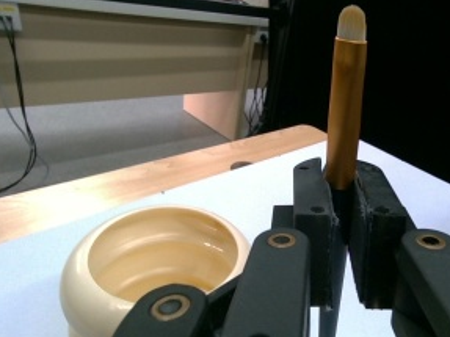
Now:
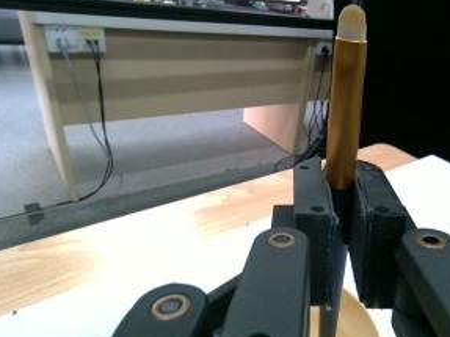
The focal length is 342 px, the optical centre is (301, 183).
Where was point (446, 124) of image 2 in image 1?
[374, 111]
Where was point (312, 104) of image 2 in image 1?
[253, 91]
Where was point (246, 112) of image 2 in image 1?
[186, 99]
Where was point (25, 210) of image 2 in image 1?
out of view
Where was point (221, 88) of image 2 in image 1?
[156, 74]
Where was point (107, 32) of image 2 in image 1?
[22, 8]
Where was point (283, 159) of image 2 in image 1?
hidden
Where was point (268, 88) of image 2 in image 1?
[207, 75]
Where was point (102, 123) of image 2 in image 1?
[22, 108]
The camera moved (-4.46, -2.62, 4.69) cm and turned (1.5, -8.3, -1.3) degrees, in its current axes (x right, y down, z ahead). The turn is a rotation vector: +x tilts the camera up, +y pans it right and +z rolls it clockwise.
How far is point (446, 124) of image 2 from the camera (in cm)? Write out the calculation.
Same point in image 1: (374, 111)
Lens distortion: small
Corrected for the turn = (374, 111) rotated by (-1.5, 8.3, 1.3) degrees = (429, 120)
Disparity in x = 429 − 446 = -17 px
Pixels from centre = 429 − 301 = 128 px
Depth = (focal length × move right − pixels from centre × move ahead) ÷ disparity = (342 × (-4.46) − 128 × 4.69) ÷ (-17) = (-1525.32 − 600.32) ÷ (-17) = -2125.64 ÷ (-17) = 125.0 cm
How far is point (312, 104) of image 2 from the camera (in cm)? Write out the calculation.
Same point in image 1: (253, 91)
Lens distortion: small
Corrected for the turn = (253, 91) rotated by (-1.5, 8.3, 1.3) degrees = (305, 101)
Disparity in x = 305 − 312 = -7 px, too small to triangulate
Estimated depth ≈ 200.5 cm
